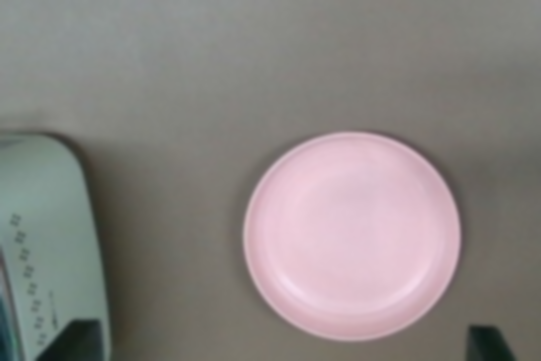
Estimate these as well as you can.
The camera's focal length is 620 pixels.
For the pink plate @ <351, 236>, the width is 20.2cm.
